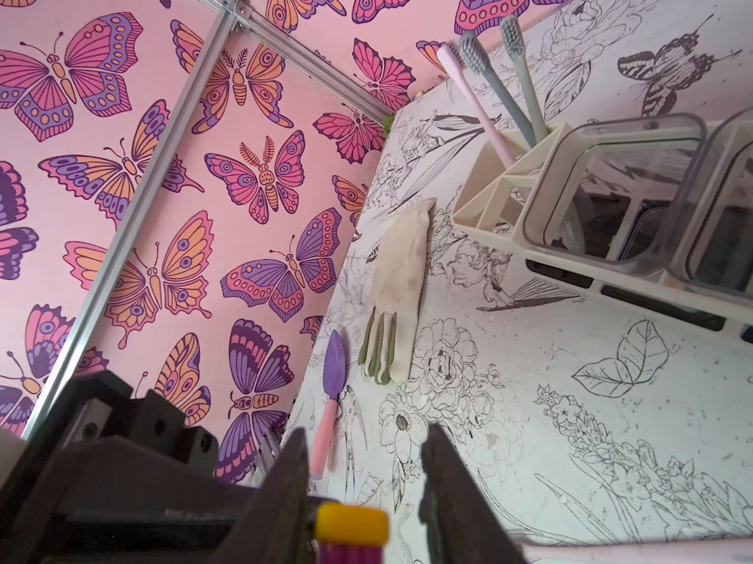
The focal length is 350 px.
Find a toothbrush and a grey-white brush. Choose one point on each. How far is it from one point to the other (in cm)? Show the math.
Toothbrush: at (474, 55), depth ≈ 19.8 cm
Grey-white brush: at (515, 46), depth ≈ 20.4 cm
Offset in the image plane ≈ 2.7 cm
Depth offset = 20.4 - 19.8 = 0.6 cm
Distance = √(offset in the image plane² + depth offset²) = √(2.7² + 0.6²) = 2.8 cm
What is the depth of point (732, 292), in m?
0.141
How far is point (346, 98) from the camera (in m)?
0.814
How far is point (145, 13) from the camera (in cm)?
63.9
